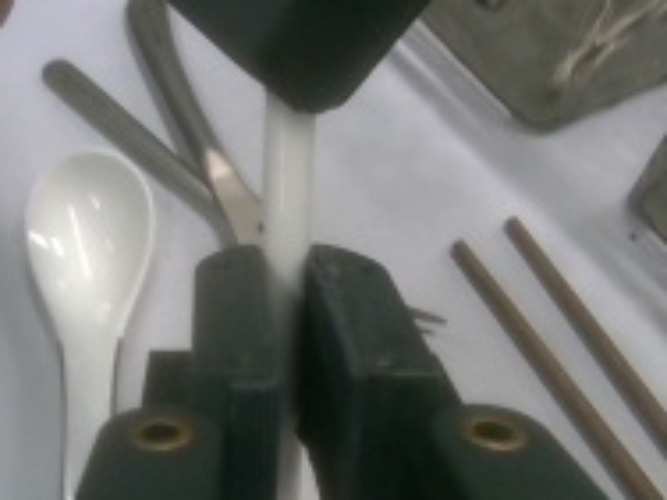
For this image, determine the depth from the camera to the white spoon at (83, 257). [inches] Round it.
roughly 9 in
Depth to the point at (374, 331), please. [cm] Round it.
roughly 8 cm
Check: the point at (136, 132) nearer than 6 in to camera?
nope
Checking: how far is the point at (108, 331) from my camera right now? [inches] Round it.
roughly 9 in
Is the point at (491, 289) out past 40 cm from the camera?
nope
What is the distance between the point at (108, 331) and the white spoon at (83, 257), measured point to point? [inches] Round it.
roughly 1 in
